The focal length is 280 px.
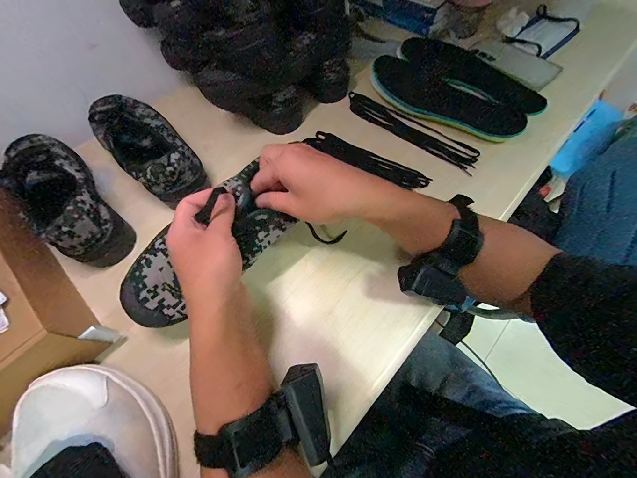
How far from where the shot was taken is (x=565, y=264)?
259 mm

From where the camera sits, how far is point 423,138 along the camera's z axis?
45.4 centimetres

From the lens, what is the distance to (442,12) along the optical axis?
55.1 cm

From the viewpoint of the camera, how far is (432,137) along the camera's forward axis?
450 mm

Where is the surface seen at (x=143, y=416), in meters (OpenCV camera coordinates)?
(-0.163, 0.166, 0.260)

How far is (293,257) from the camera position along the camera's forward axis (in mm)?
362

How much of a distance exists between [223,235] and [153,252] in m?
0.099

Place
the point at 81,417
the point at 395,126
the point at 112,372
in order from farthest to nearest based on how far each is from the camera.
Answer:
the point at 395,126
the point at 112,372
the point at 81,417

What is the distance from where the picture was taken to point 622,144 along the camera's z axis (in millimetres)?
632

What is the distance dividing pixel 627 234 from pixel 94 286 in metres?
0.883

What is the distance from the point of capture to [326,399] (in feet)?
0.948

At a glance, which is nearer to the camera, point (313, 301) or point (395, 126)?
point (313, 301)

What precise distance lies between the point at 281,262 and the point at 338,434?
197 millimetres

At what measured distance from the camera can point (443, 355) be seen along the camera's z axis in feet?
1.635

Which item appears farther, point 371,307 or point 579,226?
point 579,226

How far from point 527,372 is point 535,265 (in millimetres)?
684

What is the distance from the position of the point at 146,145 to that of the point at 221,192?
195 mm

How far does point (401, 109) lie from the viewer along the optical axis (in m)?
0.472

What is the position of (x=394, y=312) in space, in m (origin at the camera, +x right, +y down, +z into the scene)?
(0.086, 0.084, 0.317)

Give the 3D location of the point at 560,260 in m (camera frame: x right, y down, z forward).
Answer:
(0.227, 0.020, 0.262)

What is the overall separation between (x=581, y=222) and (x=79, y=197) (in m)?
0.850

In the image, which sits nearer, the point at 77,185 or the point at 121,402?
the point at 121,402

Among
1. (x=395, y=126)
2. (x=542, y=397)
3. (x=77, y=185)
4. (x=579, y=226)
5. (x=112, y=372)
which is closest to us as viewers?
(x=112, y=372)
